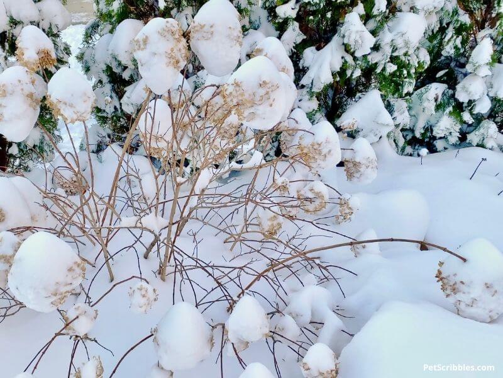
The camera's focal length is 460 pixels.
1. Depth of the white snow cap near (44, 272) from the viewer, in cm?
Somewhere near 108.4cm.
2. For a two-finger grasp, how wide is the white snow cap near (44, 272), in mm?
Looks like 180mm.
